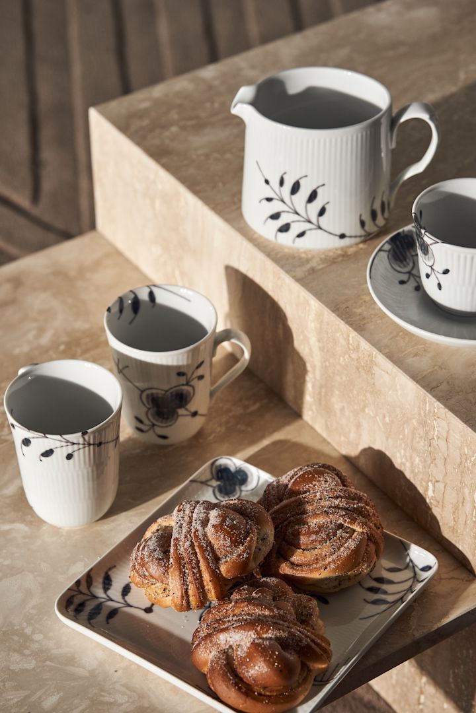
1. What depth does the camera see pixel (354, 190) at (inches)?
39.7 inches
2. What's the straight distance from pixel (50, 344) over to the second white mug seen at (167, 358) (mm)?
189 millimeters
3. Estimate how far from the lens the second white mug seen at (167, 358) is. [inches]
38.8 inches
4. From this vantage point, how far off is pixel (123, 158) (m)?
1.192 meters
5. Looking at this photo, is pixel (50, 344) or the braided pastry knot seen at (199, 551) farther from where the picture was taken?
pixel (50, 344)
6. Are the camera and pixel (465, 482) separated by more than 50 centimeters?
yes
